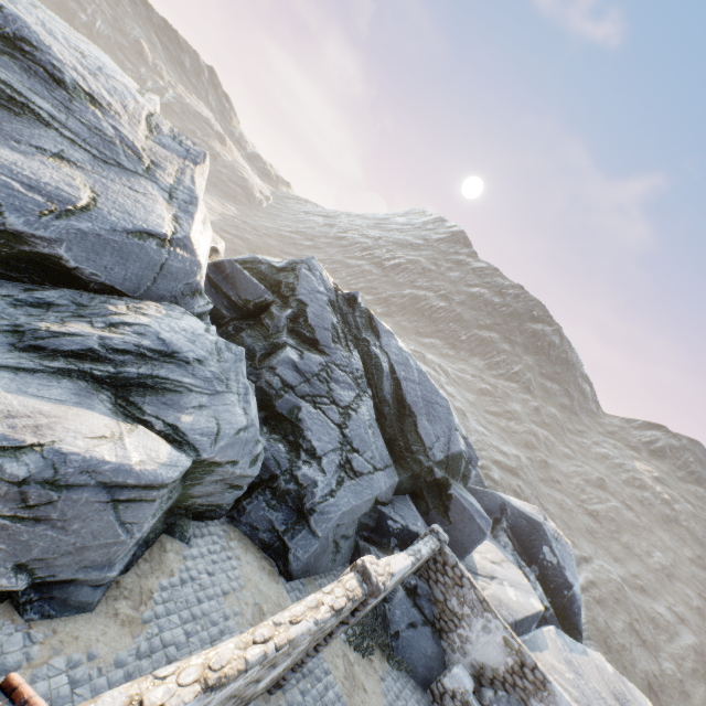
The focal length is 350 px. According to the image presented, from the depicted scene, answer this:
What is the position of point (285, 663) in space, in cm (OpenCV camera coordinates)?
(-114, 523, 595)

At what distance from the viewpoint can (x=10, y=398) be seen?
18.9 feet

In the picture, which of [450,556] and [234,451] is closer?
[234,451]

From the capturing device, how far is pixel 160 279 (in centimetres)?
1016

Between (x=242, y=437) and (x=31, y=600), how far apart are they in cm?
425

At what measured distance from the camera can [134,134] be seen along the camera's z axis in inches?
464

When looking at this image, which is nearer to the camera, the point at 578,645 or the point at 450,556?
the point at 450,556

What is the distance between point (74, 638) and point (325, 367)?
955cm

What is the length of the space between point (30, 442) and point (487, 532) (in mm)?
14856

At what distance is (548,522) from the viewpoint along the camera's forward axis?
66.0 feet

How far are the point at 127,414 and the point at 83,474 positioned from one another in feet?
6.05

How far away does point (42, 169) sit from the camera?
837 centimetres

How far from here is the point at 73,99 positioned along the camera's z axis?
33.4 ft

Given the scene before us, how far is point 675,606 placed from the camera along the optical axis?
41.2 meters

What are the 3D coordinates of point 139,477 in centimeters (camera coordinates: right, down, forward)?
(-366, 213, 605)

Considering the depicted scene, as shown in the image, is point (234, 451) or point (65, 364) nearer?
point (65, 364)

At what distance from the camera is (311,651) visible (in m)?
7.02

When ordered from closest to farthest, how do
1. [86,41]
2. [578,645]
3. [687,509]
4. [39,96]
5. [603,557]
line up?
[39,96] → [86,41] → [578,645] → [603,557] → [687,509]

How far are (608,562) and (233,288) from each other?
51.0m

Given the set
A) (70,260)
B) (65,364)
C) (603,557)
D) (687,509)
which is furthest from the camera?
(687,509)

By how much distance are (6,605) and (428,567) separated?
1092cm

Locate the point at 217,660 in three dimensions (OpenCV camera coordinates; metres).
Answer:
(-1.50, 3.40, 3.91)

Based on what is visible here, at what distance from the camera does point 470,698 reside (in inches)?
401
